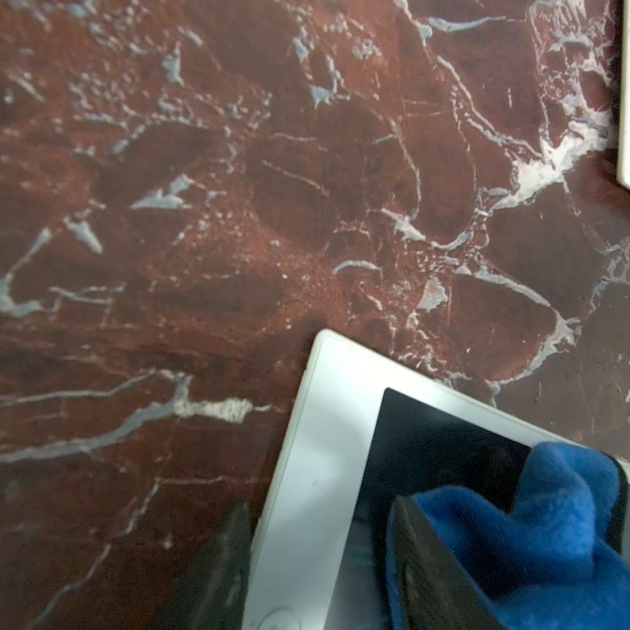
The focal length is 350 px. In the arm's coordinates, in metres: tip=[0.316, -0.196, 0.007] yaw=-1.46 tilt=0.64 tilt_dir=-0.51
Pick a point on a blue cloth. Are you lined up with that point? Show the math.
Blue cloth: at (537, 558)
Going straight down, the gripper lands at: (308, 498)
Offset right in the picture ≈ 0.046 m
Offset up in the picture ≈ -0.006 m
Picture right, in the arm's axes = (cos(yaw), sin(yaw)) = (cos(-1.46), sin(-1.46)) = (0.111, -0.994)
Picture up, in the arm's axes = (-sin(yaw), cos(yaw)) = (0.994, 0.111)
Move = offset right · picture right + offset up · picture up = 0.046 · (0.111, -0.994) + (-0.006) · (0.994, 0.111) = (-0.001, -0.046) m
Target = tip + move = (0.316, -0.196) + (-0.001, -0.046) = (0.315, -0.242) m
Length of the move = √((-0.001)² + (-0.046)²) = 0.046 m
Lined up (within 0.02 m)? 0.046 ≥ 0.02, so no
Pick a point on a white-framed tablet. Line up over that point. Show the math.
White-framed tablet: at (376, 418)
Going straight down, the gripper lands at: (308, 498)
Offset right in the picture ≈ 0.023 m
Offset up in the picture ≈ 0.020 m
Picture right, in the arm's axes = (cos(yaw), sin(yaw)) = (cos(-1.46), sin(-1.46)) = (0.111, -0.994)
Picture up, in the arm's axes = (-sin(yaw), cos(yaw)) = (0.994, 0.111)
Move = offset right · picture right + offset up · picture up = 0.023 · (0.111, -0.994) + 0.020 · (0.994, 0.111) = (0.022, -0.021) m
Target = tip + move = (0.316, -0.196) + (0.022, -0.021) = (0.338, -0.217) m
Length of the move = √(0.022² + (-0.021)²) = 0.030 m
Already lined up (within 0.02 m)? 0.030 ≥ 0.02, so no
